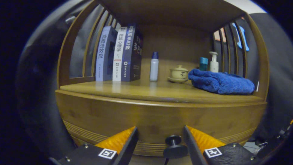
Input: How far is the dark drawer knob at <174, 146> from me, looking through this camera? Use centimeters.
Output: 10.6 centimeters
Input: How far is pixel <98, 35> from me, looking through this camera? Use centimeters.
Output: 30.4 centimeters
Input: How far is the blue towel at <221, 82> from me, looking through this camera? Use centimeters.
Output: 16.4 centimeters
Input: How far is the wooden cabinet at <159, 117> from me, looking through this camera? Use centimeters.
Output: 13.0 centimeters
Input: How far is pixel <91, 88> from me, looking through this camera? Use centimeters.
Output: 18.2 centimeters
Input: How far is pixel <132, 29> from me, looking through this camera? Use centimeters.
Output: 32.8 centimeters
